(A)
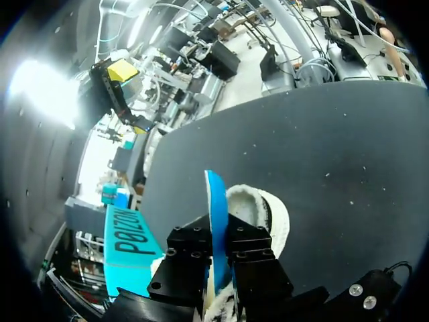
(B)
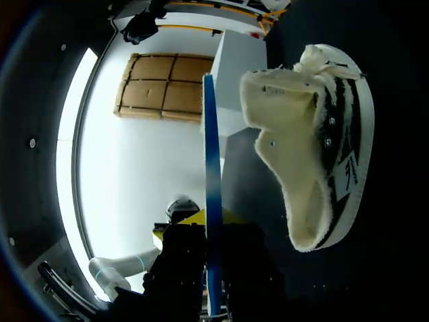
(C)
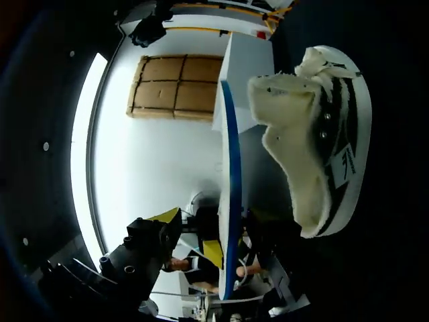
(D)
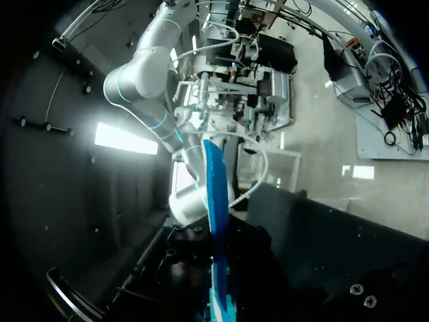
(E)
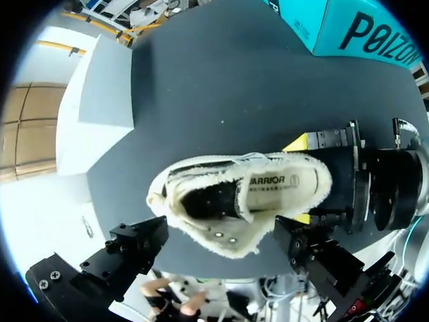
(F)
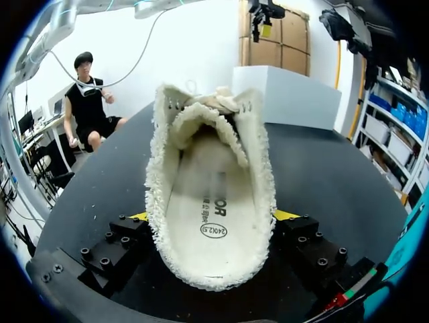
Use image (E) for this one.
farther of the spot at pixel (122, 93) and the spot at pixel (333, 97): The spot at pixel (122, 93).
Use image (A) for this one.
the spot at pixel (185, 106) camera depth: 208.8 centimeters.
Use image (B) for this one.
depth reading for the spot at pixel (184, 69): 131.7 centimeters.
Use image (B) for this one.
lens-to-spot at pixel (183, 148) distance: 149.9 centimeters.
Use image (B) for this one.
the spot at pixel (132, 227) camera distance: 143.8 centimeters.
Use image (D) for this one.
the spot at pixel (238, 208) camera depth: 144.4 centimeters.
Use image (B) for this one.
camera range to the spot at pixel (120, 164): 139.7 centimeters.
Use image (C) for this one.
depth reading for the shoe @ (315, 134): 8.6 centimeters.
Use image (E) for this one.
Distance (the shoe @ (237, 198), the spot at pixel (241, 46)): 25.5 centimeters.
